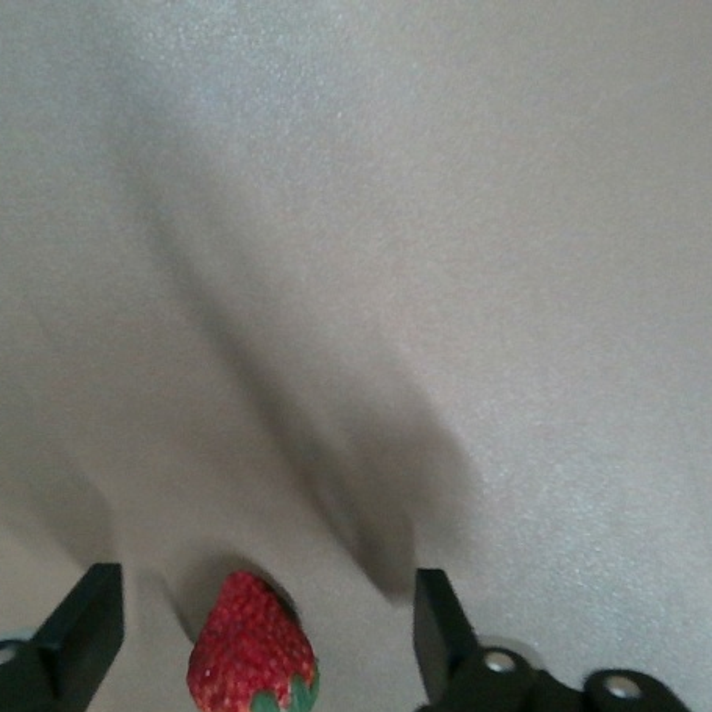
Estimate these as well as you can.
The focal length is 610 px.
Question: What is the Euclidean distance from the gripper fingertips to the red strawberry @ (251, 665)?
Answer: roughly 21 mm

